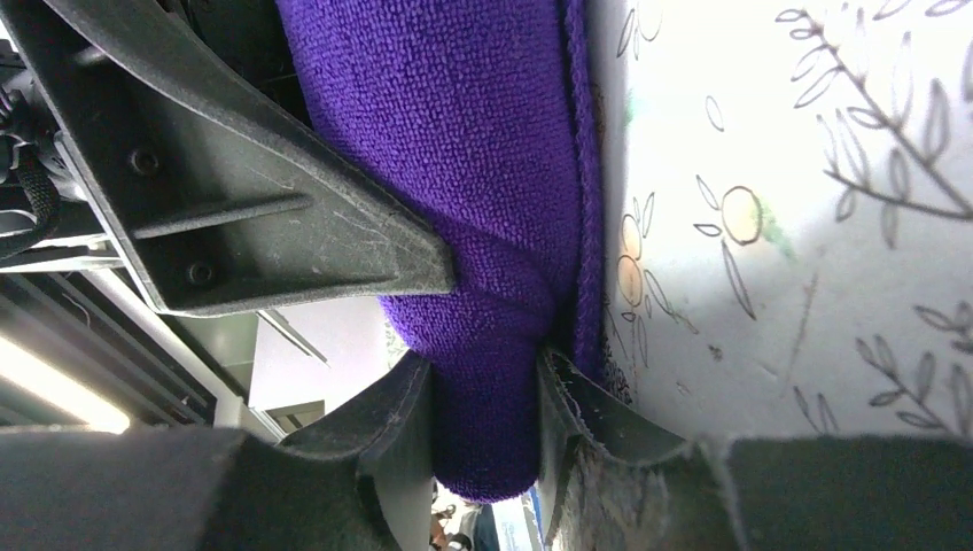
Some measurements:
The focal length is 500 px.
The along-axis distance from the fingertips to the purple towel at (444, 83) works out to 5 mm.
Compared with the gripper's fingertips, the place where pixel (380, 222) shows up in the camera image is higher.
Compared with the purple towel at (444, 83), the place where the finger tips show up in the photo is lower.
